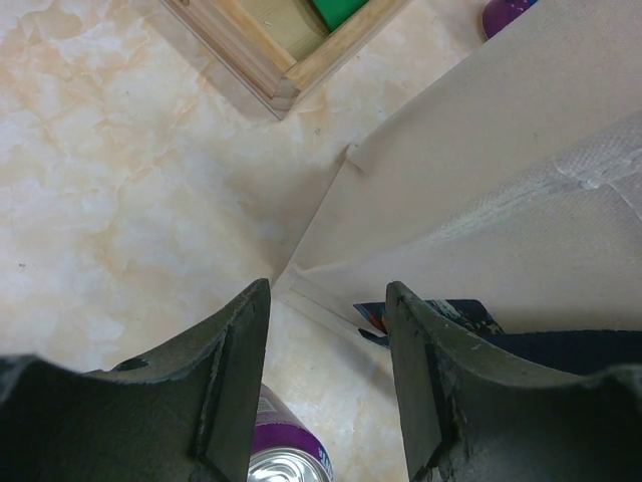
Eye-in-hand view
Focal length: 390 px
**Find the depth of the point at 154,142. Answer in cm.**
~28.5cm

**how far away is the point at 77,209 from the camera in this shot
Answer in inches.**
~10.3in

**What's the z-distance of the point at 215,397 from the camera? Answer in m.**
~0.082m

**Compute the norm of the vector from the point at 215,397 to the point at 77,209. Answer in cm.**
~23.7cm

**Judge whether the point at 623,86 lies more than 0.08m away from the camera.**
Yes

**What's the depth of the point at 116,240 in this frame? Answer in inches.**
~10.5in

